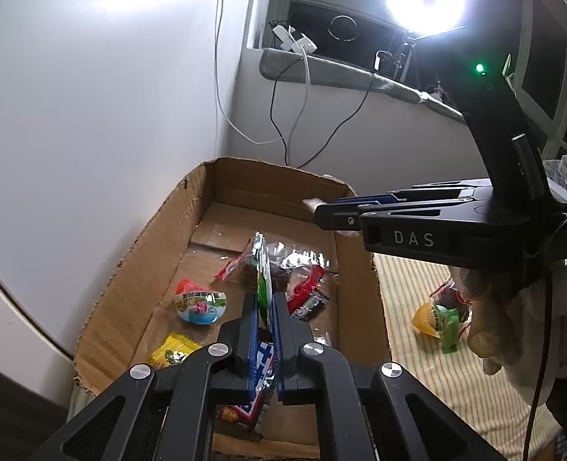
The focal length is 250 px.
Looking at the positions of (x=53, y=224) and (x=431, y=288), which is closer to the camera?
(x=53, y=224)

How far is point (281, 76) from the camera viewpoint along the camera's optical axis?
519mm

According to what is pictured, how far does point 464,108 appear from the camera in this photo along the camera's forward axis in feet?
0.242

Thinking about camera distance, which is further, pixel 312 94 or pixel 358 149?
pixel 358 149

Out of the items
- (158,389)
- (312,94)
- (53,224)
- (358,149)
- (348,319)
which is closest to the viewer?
(158,389)

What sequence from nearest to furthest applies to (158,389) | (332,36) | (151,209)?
(158,389) < (151,209) < (332,36)

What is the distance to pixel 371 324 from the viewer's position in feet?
0.523

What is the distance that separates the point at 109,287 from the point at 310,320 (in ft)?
0.512

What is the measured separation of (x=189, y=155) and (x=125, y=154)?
0.595 feet

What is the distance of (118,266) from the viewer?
135 mm

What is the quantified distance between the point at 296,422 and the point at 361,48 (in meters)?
2.124

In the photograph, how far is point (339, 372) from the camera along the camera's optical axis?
0.218 ft

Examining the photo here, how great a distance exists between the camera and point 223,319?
0.187 metres

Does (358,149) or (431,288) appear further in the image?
(358,149)

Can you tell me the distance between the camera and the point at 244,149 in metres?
0.647

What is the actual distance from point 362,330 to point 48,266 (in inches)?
8.59

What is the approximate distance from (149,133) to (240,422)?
0.259 metres

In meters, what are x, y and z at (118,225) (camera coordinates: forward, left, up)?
(0.194, 0.148, 0.005)

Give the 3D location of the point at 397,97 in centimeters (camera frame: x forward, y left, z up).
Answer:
(53.5, -29.6, 33.7)

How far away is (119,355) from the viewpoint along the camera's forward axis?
0.410 feet

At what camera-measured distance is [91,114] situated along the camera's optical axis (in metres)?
0.121

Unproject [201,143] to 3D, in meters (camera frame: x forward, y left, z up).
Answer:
(0.399, 0.138, 0.149)
